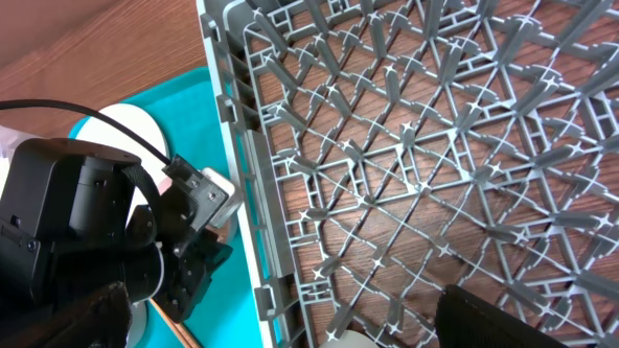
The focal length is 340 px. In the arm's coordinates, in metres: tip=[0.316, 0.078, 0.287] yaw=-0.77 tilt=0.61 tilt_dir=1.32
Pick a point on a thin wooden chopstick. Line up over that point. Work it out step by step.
Thin wooden chopstick: at (187, 341)
Spot straight below the gripper: (369, 233)
Error right in the image ≈ -0.226 m
Error up in the image ≈ -0.142 m
Image right, in the arm's axes = (cos(yaw), sin(yaw)) = (cos(-0.77), sin(-0.77)) = (0.718, -0.696)
Image up, in the arm's axes = (-sin(yaw), cos(yaw)) = (0.696, 0.718)
Move = error right · image right + error up · image up = -0.226 · (0.718, -0.696) + (-0.142) · (0.696, 0.718) = (-0.261, 0.055) m
Goal = tip + move = (0.316, 0.078) + (-0.261, 0.055) = (0.055, 0.133) m
Distance to move = √((-0.261)² + 0.055²) = 0.267 m
Already lined up (within 0.02 m)? 0.267 ≥ 0.02, so no
